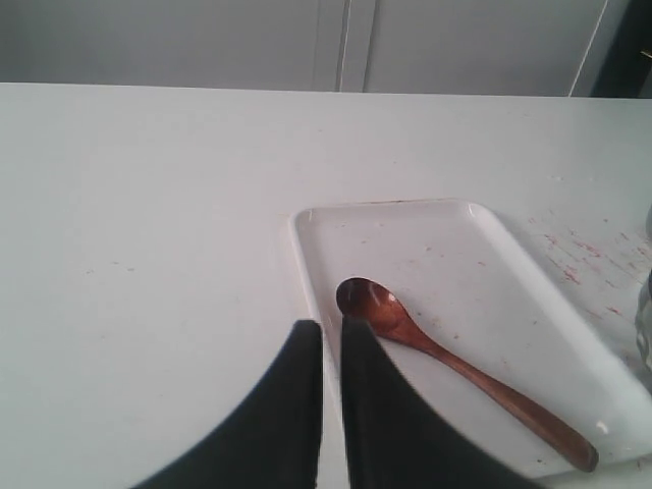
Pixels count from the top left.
[request] In this picture, how far from the camera is the spot at pixel x=409, y=320?
[reply] 0.352 m.
[request] What is the direct line distance between the spot at pixel x=207, y=278 and the spot at pixel x=399, y=256?
[reply] 0.160 m.
[request] How far back from the lens is the spot at pixel x=174, y=382?
[reply] 0.310 m.
[request] Please tell me the depth of the spot at pixel x=399, y=256 as seen from the camera.
[reply] 0.427 m.
[request] From this vantage point, how far off is the spot at pixel x=508, y=302?
[reply] 0.396 m.
[request] I want to know how far the spot at pixel x=207, y=278 is from the camera.
[reply] 0.383 m.
[request] Is the spot at pixel x=637, y=148 farther from the camera than the spot at pixel x=260, y=205, or is it the other way around?
[reply] The spot at pixel x=637, y=148.
